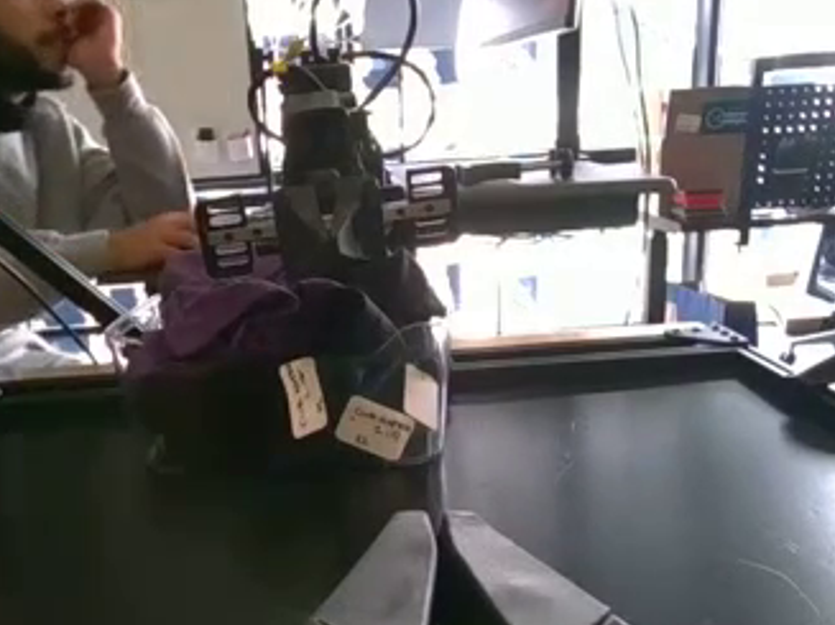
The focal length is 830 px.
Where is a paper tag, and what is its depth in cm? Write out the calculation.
Location: (376, 429)
Edges: (342, 415), (408, 443)
Span in pixels = sqrt((408 - 342)**2 + (443 - 415)**2) = 72 px
True span ~ 5.3 cm
Distance from the camera = focal length * true span / span in pixels = 830 * 5.3 / 72 = 61.1 cm
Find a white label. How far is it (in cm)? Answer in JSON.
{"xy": [420, 386], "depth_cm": 60.4}
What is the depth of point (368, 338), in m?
0.571
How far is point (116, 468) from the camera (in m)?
0.627
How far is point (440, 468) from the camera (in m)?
0.593
